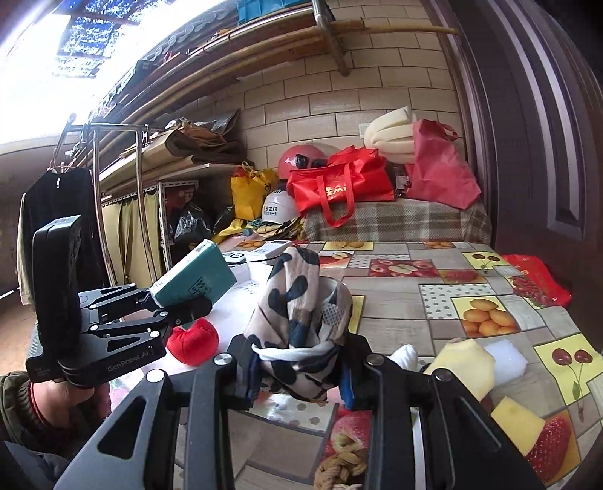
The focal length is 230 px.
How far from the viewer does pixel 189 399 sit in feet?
0.200

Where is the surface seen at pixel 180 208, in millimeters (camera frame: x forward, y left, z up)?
(1167, 666, 265)

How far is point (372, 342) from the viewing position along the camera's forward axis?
0.904 ft

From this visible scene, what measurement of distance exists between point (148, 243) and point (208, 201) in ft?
1.496

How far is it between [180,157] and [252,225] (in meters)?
0.483

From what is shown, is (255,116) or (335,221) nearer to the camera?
(335,221)

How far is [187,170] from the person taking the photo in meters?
0.917

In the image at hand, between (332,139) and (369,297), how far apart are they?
981 mm

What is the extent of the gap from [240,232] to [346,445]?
3.423ft

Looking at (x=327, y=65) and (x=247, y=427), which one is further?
(x=327, y=65)

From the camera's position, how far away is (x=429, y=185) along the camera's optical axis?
695 millimetres

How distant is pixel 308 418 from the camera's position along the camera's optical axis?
174 millimetres

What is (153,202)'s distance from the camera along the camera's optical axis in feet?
3.429

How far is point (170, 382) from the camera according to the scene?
6.4cm

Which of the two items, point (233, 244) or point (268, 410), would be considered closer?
point (268, 410)

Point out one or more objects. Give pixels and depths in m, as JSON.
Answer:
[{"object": "spotted cloth", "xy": [302, 317], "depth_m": 0.083}, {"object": "fruit-pattern cloth", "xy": [433, 302], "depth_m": 0.341}, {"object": "tissue pack", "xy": [196, 277], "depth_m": 0.185}]

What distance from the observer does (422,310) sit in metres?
0.325

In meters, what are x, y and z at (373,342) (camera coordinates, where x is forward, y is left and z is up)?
(0.276, -0.096, -0.112)
